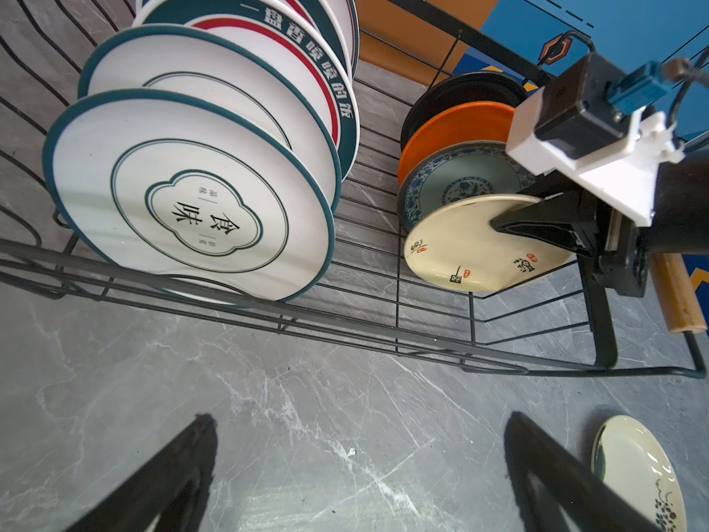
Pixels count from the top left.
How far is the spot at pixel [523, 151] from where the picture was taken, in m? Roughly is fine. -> 0.15 m
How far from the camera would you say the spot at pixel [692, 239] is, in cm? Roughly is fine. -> 16 cm
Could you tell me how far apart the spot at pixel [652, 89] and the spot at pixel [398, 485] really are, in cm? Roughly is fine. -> 32 cm
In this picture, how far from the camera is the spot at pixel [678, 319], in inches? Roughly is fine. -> 7 in
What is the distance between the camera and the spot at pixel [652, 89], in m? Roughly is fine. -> 0.11 m
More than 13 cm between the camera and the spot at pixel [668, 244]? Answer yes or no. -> yes
